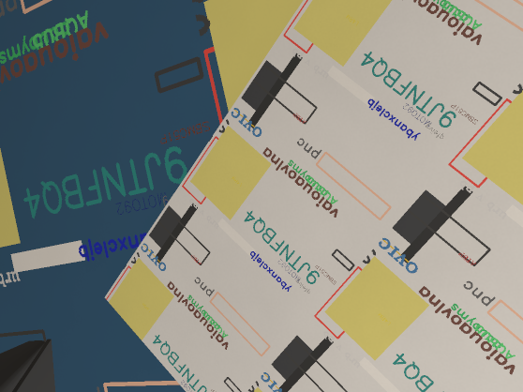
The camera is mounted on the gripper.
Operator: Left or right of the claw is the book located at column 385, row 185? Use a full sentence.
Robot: Measured against the claw, the book located at column 385, row 185 lies right.
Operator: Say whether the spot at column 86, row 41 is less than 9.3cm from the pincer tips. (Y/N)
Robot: N
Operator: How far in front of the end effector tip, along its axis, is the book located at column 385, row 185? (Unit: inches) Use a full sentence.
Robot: In the pointing direction, the distance still to close between the jaws and the book located at column 385, row 185 is 3.2in.
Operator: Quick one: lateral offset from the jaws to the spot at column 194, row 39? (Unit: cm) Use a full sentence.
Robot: Measured left/right from the fingertips, the spot at column 194, row 39 sits 2.5cm to the left.
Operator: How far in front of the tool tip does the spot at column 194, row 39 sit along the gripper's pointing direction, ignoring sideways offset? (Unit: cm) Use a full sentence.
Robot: Moving straight along its axis, the tool tip reaches the level of the spot at column 194, row 39 after 13.1cm.
